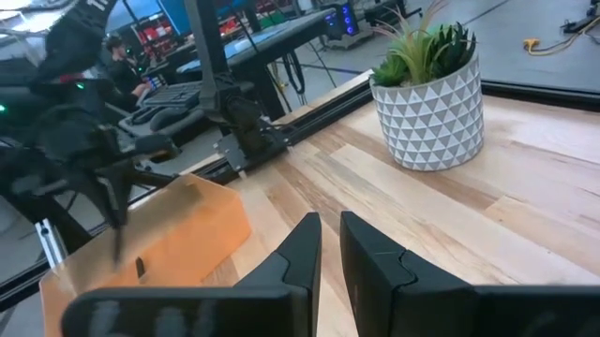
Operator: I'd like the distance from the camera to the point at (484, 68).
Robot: About 252.8cm from the camera.
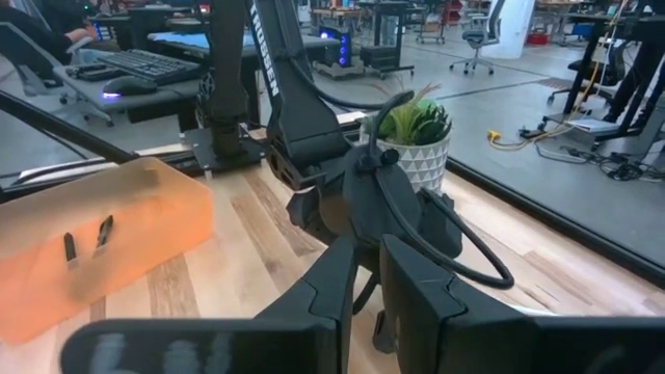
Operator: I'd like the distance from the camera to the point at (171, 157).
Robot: About 65.7cm from the camera.
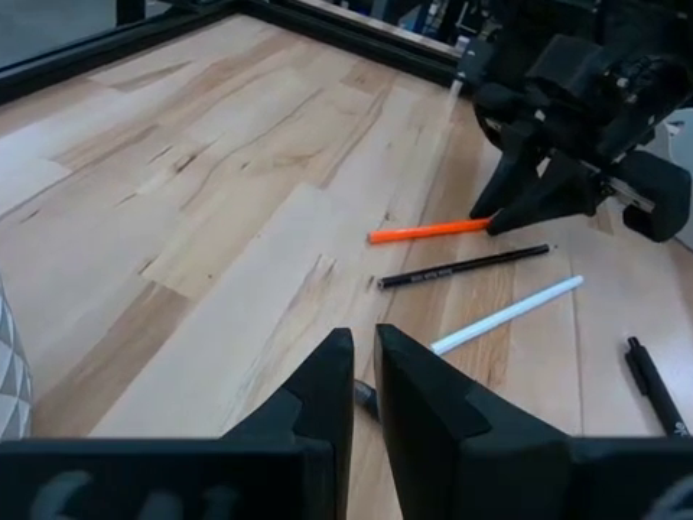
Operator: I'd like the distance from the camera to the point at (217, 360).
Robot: About 23.1cm from the camera.
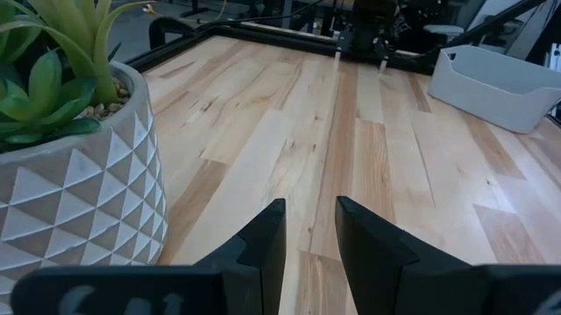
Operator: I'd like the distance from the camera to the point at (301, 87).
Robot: About 51.3cm from the camera.
